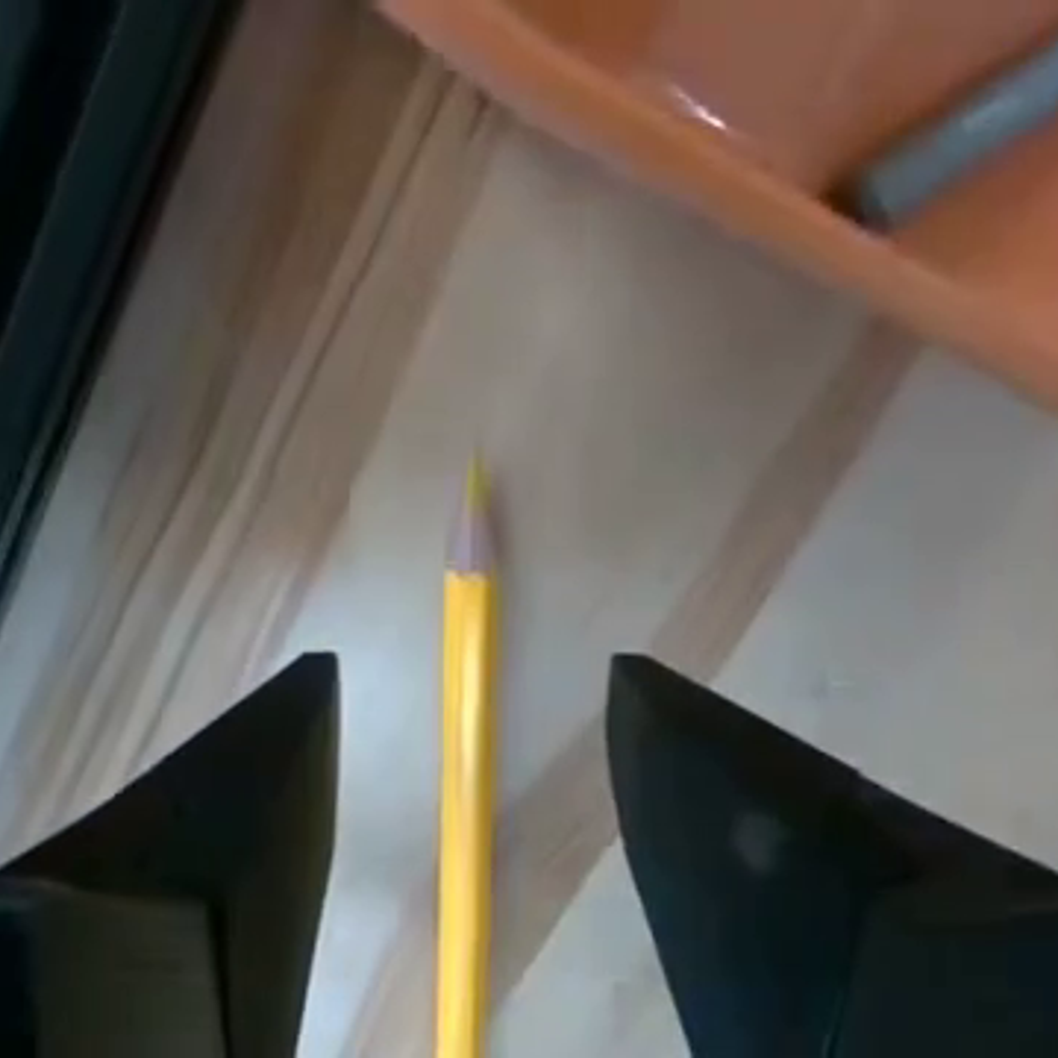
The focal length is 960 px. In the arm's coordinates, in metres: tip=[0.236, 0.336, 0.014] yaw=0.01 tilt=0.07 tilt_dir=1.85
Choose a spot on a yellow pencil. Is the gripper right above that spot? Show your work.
Yellow pencil: pixel (462, 771)
Where the gripper would land: (481, 636)
Offset right in the image ≈ -0.002 m
Offset up in the image ≈ -0.021 m
Image right, in the arm's axes = (cos(yaw), sin(yaw)) = (cos(0.01), sin(0.01)) = (1.000, 0.010)
Image up, in the arm's axes = (-sin(yaw), cos(yaw)) = (-0.010, 1.000)
Move = offset right * image right + offset up * image up = -0.002 * (1.000, 0.010) + (-0.021) * (-0.010, 1.000) = (-0.002, -0.021) m
Goal = tip + move = (0.236, 0.336) + (-0.002, -0.021) = (0.234, 0.315) m
Length of the move = sqrt((-0.002)^2 + (-0.021)^2) = 0.021 m
Lined up (within 0.02 m)? 0.021 >= 0.02, so no
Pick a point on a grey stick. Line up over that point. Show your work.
Grey stick: pixel (1015, 116)
Where the gripper would land: (481, 636)
Offset right in the image ≈ 0.062 m
Offset up in the image ≈ 0.065 m
Image right, in the arm's axes = (cos(yaw), sin(yaw)) = (cos(0.01), sin(0.01)) = (1.000, 0.010)
Image up, in the arm's axes = (-sin(yaw), cos(yaw)) = (-0.010, 1.000)
Move = offset right * image right + offset up * image up = 0.062 * (1.000, 0.010) + 0.065 * (-0.010, 1.000) = (0.061, 0.066) m
Goal = tip + move = (0.236, 0.336) + (0.061, 0.066) = (0.297, 0.402) m
Length of the move = sqrt(0.061^2 + 0.066^2) = 0.090 m
Lined up before the move (within 0.02 m)? 0.090 >= 0.02, so no
